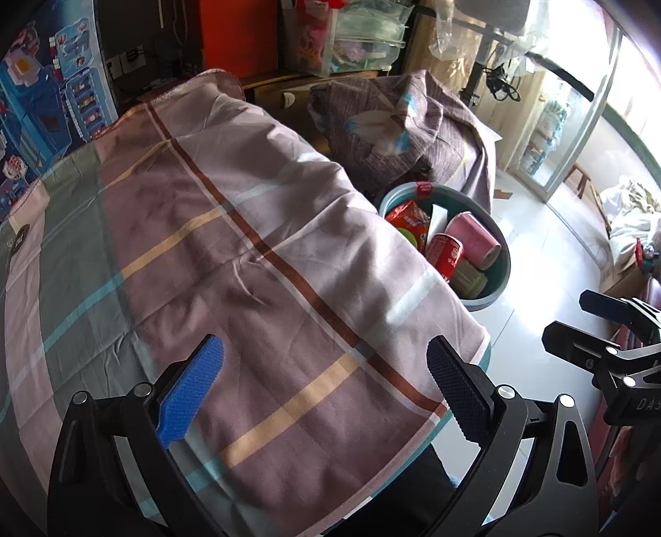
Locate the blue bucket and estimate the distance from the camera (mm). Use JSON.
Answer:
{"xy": [504, 256], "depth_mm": 340}

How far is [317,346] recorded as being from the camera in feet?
0.629

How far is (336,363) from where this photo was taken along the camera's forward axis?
0.610 feet

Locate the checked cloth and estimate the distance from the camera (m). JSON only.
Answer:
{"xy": [231, 256], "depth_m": 0.227}

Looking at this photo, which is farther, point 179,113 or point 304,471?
point 179,113

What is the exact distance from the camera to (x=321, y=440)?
152 mm

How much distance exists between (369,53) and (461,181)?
0.459 m

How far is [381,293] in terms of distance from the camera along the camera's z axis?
205 mm

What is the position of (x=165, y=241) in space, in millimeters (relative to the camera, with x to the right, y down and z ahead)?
(-170, -30, 236)

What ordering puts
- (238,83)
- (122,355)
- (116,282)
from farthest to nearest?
(238,83) > (116,282) > (122,355)

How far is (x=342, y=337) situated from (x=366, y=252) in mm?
77

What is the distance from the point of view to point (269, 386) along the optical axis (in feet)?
0.566

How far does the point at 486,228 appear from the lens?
38.2 centimetres

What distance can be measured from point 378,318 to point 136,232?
0.283 m

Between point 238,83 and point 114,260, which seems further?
point 238,83

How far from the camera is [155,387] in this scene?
66mm

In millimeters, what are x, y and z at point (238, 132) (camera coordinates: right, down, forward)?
(-117, -188, 302)

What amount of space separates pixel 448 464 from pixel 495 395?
0.740 metres

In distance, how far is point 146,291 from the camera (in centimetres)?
20.4
